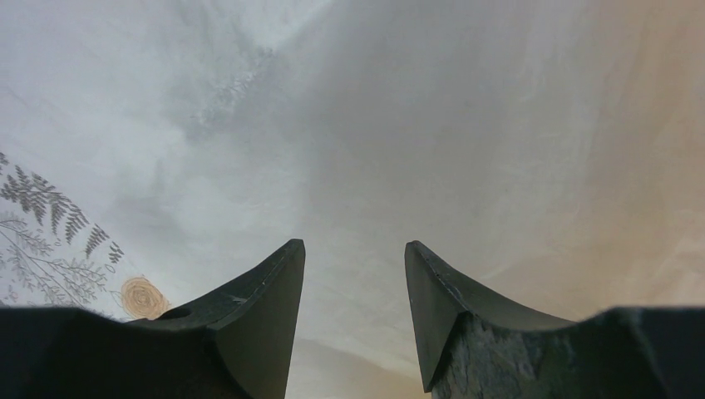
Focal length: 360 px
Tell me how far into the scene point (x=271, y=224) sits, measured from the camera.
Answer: 25.1 cm
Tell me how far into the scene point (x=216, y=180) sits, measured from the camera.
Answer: 24.8 cm
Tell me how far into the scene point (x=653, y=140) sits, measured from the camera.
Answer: 19.5 cm
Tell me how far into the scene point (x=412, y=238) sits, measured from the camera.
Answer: 24.0 cm
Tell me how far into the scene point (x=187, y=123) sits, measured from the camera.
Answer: 24.0 cm
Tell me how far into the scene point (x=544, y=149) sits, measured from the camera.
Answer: 21.3 cm
